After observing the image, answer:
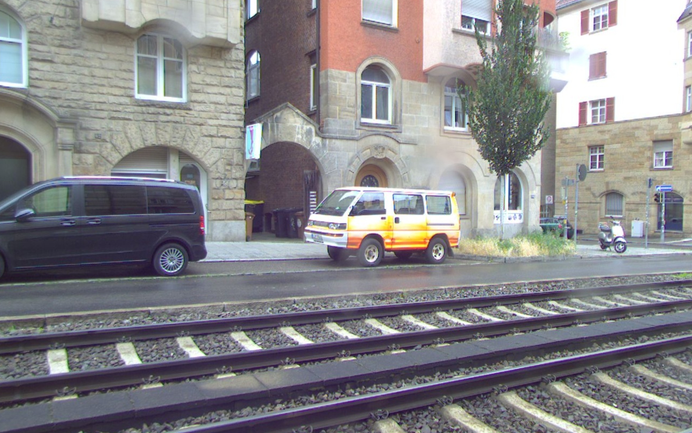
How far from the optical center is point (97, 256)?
990cm

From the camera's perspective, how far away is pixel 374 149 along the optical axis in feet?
61.8

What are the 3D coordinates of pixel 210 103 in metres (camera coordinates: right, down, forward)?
(-4.05, -3.23, 15.67)

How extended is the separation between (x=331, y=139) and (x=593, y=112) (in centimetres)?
2879

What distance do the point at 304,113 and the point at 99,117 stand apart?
7236 mm

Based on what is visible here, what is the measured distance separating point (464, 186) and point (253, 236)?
9.21 m

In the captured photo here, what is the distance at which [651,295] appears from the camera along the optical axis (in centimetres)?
1026

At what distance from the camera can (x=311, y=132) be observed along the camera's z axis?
17554mm

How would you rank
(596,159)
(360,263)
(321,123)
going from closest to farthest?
(360,263) → (321,123) → (596,159)

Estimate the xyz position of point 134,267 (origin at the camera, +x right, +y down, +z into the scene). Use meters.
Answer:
(-4.58, 1.05, 11.35)

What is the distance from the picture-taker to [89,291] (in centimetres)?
819

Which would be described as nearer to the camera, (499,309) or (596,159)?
(499,309)

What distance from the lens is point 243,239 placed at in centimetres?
1597

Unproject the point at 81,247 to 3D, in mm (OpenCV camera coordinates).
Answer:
(-4923, 550, 9761)

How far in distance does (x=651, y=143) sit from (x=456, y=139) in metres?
21.6

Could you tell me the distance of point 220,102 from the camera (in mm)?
15807

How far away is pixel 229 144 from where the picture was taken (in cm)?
1606

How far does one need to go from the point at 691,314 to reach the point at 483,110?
9.86 m

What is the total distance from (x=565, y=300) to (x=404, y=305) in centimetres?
330

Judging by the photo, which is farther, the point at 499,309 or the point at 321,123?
the point at 321,123

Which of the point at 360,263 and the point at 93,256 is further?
the point at 360,263

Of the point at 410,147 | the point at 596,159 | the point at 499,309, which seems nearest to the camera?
the point at 499,309

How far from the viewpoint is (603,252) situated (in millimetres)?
18228
